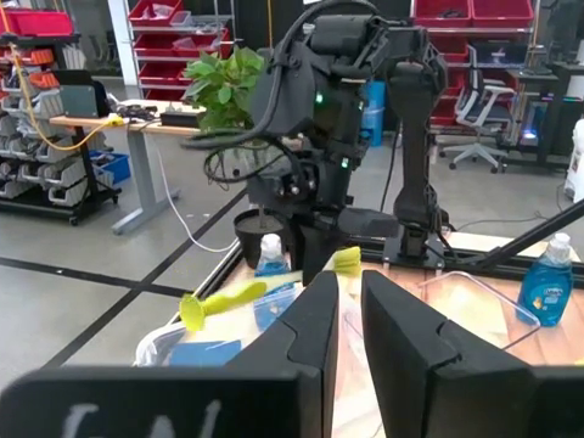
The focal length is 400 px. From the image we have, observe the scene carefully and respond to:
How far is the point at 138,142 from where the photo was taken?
9.459 ft

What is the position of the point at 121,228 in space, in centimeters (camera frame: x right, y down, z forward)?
(-118.7, 6.4, 281.7)

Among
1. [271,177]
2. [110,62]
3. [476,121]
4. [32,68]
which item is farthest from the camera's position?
[110,62]

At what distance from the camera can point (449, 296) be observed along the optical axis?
0.72 meters

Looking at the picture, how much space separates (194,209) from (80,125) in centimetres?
100.3

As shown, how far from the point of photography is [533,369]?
35 millimetres

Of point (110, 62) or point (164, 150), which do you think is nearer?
point (164, 150)

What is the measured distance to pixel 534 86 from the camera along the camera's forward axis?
3452 mm

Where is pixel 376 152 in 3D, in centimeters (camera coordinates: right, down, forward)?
(96.5, -75.2, 443.1)

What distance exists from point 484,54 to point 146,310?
3.82m

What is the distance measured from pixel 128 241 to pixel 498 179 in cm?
315.4

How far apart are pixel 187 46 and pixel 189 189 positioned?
7.324 ft

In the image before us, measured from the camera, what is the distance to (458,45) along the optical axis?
13.142 feet

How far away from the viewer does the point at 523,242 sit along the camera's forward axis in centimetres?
72.3

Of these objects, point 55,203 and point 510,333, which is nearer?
point 510,333

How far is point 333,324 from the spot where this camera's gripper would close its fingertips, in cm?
3.2

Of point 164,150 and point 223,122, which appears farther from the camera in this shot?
point 164,150

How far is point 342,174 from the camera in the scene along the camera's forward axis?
393 mm

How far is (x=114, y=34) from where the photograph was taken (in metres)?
5.20

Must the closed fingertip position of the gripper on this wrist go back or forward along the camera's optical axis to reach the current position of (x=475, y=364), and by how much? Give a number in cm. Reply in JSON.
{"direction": "back", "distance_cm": 5.2}

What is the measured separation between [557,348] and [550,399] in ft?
2.35

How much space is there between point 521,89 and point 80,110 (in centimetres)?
360.2

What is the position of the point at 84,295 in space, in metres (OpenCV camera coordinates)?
(-1.121, 0.413, 2.193)

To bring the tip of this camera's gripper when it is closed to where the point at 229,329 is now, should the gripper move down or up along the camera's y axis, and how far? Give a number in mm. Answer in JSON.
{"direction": "down", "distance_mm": 159}

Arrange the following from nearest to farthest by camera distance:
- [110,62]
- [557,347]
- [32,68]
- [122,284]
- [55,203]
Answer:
[557,347] → [122,284] → [32,68] → [55,203] → [110,62]

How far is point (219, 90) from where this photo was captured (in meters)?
0.63

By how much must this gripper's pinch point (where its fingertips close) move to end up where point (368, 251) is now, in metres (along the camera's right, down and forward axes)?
(0.149, 0.050, 0.740)
